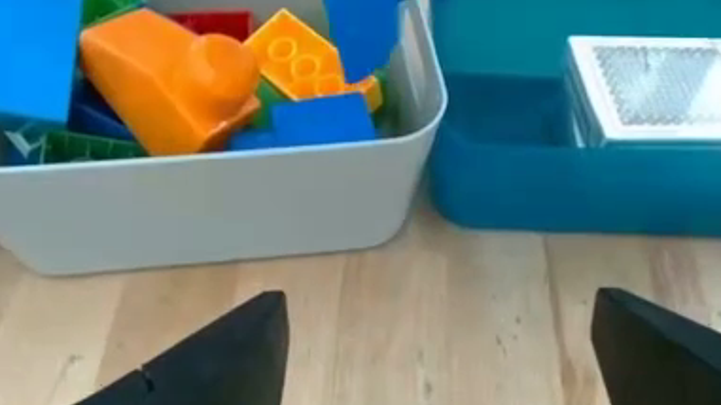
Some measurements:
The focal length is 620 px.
For a person standing where the camera is and facing the same way, which hand, left or right, is farther from the white rectangular plastic bin at (178,207)? Format: JSON
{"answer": "right"}
To drop the white rectangular plastic bin at (178,207) out of the shot soonest, which way should the camera pan, left or right? Format: JSON
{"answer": "right"}
